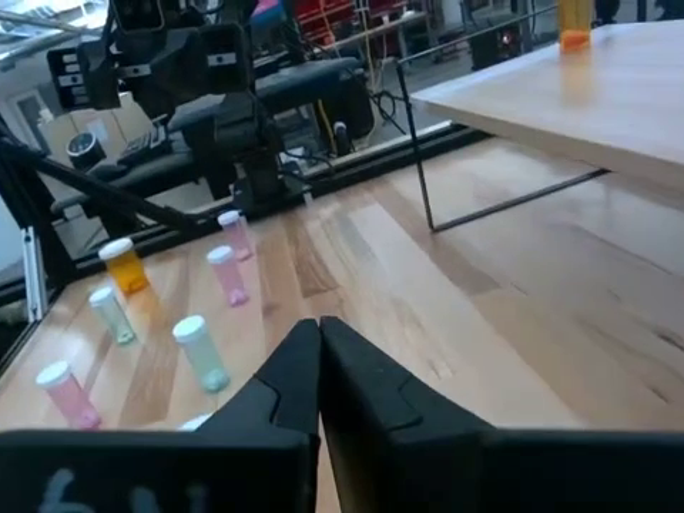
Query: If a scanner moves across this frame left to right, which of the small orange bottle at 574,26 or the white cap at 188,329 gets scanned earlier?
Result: The white cap.
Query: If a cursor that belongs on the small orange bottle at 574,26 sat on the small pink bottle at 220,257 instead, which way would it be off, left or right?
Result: Left.
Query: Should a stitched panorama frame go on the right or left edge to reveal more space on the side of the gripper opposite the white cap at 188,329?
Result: Right.
